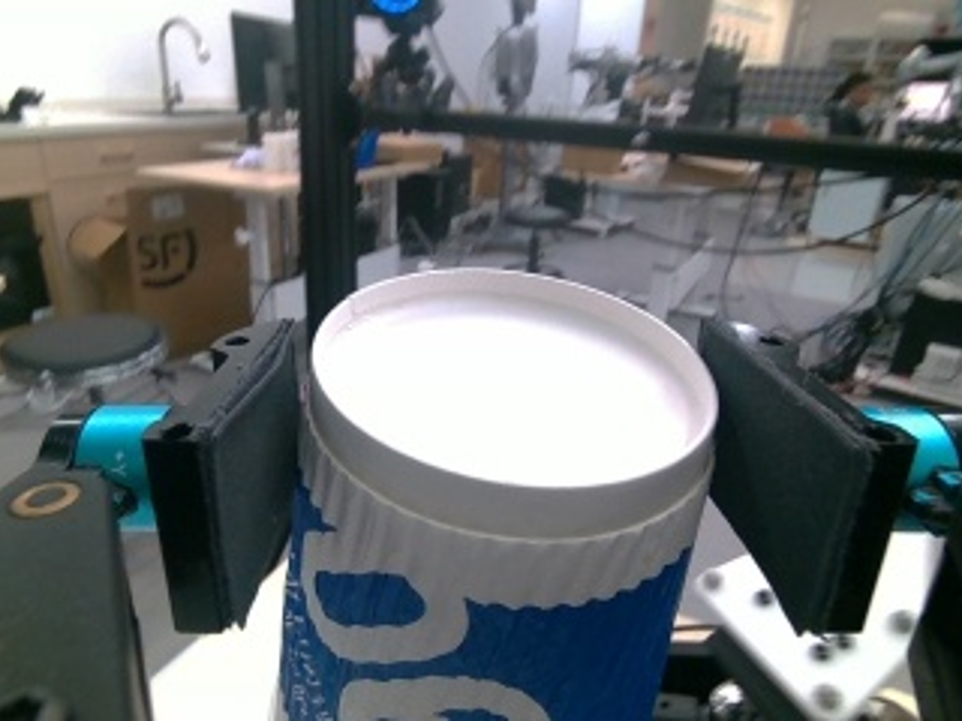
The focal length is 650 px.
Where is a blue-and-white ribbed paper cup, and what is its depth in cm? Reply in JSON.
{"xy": [506, 455], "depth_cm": 7.9}
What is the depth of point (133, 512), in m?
0.081
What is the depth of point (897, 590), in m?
0.177
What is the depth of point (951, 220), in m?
2.401
